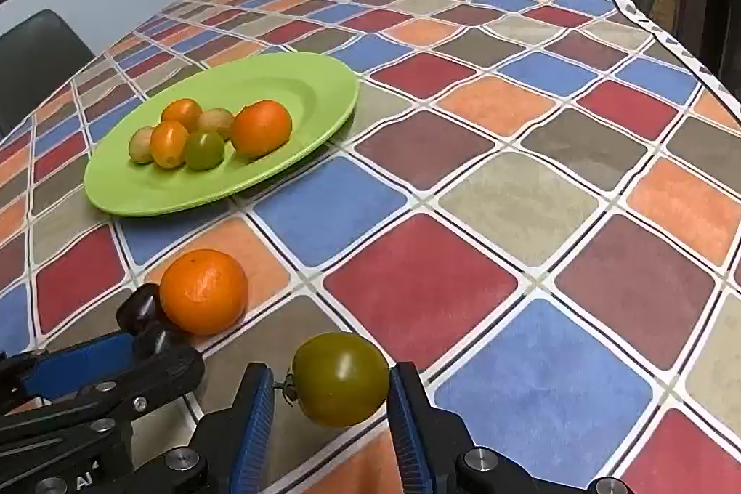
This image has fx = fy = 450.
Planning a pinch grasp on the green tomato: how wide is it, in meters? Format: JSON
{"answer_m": 0.027}
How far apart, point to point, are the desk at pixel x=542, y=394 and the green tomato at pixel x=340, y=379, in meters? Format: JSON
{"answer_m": 0.090}
